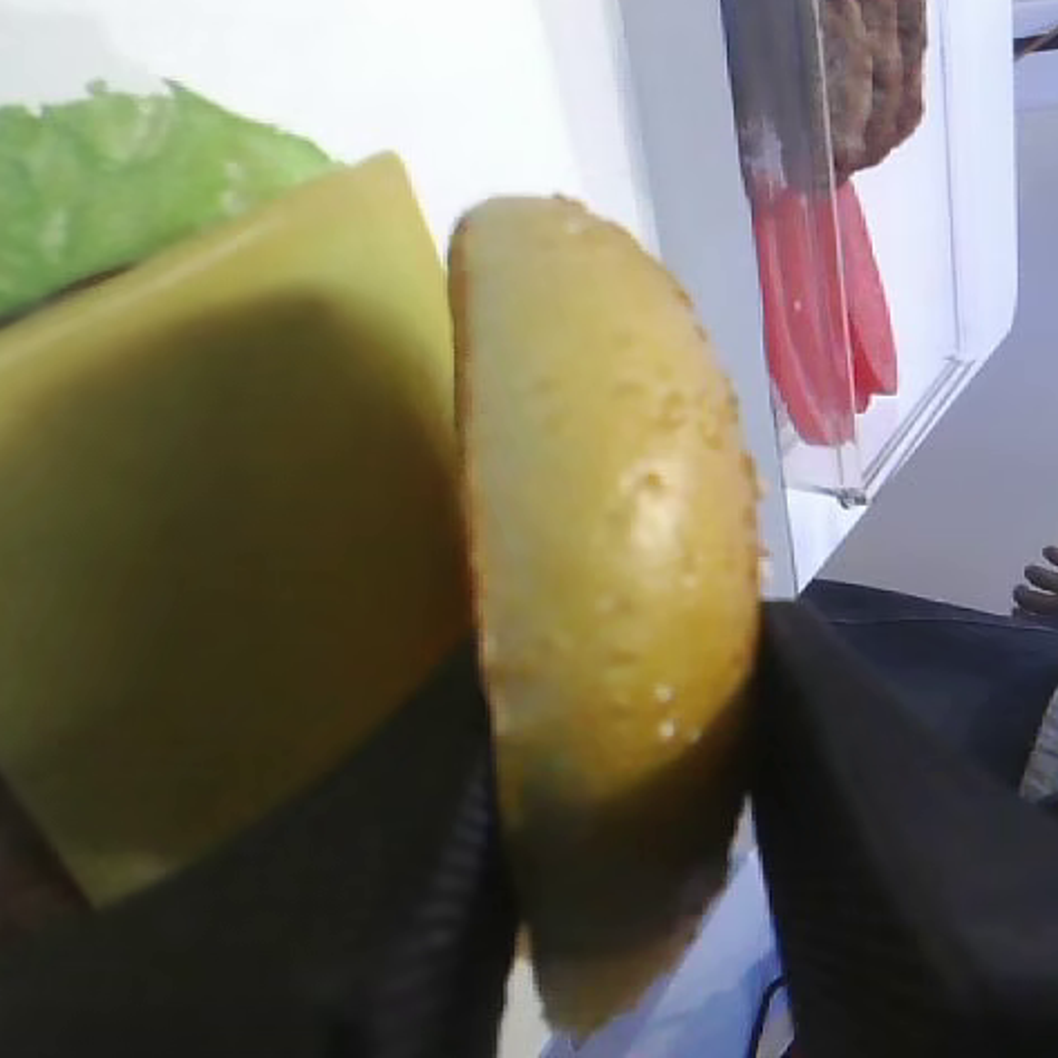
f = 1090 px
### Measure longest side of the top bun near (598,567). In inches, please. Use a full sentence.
The overall length of the top bun near (598,567) works out to 3.1 in.

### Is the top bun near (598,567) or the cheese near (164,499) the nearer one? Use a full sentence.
Comparing the top bun near (598,567) with the cheese near (164,499), the nearer to the camera is the top bun.

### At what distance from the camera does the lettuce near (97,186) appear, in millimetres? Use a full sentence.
The camera is separated from the lettuce near (97,186) by 137 mm.

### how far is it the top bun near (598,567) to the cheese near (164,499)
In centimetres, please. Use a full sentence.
Taking depth into account, the top bun near (598,567) and the cheese near (164,499) are 5.8 cm apart.

